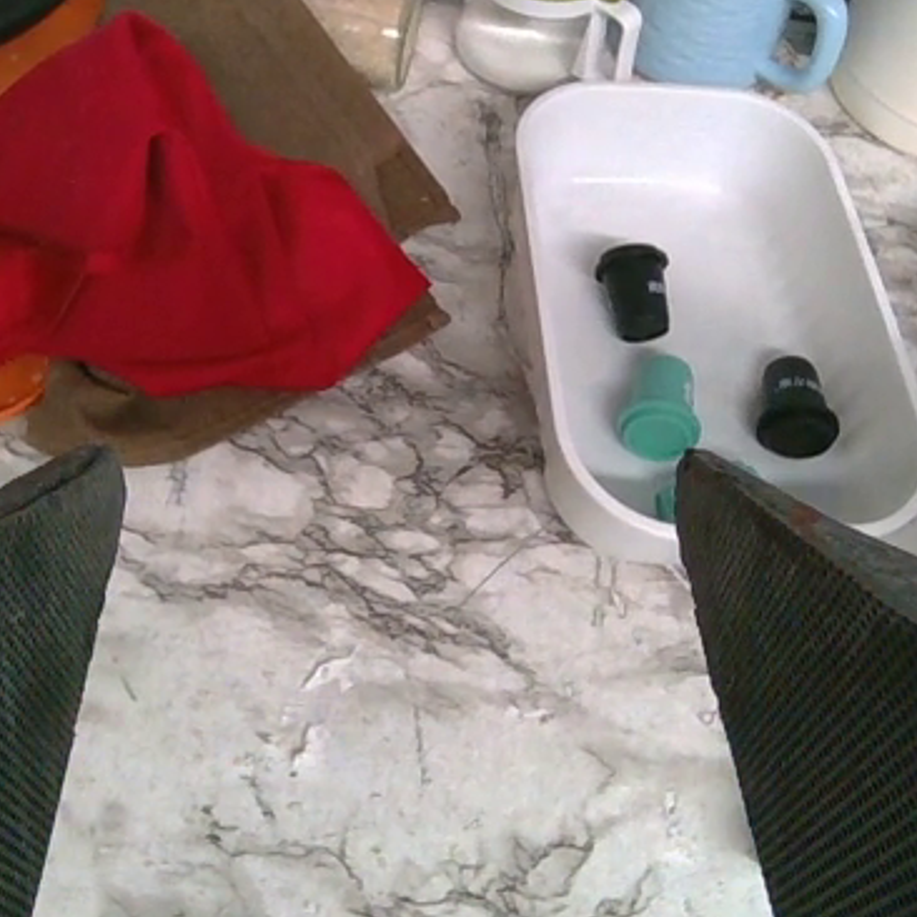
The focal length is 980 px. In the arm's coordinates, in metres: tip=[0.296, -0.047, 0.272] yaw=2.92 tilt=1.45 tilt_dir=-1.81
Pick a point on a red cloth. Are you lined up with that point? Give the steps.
Red cloth: pixel (119, 234)
Where the gripper would land if lowered straight down: (317, 772)
Error right in the image ≈ -0.079 m
Error up in the image ≈ 0.152 m
Image right, in the arm's axes = (cos(yaw), sin(yaw)) = (cos(2.92), sin(2.92)) = (-0.976, 0.220)
Image up, in the arm's axes = (-sin(yaw), cos(yaw)) = (-0.220, -0.976)
Move = error right × image right + error up × image up = -0.079 × (-0.976, 0.220) + 0.152 × (-0.220, -0.976) = (0.044, -0.166) m
Target = tip + move = (0.296, -0.047) + (0.044, -0.166) = (0.340, -0.213) m
Length of the move = √(0.044² + (-0.166)²) = 0.172 m
Lined up (within 0.02 m)? 0.172 ≥ 0.02, so no
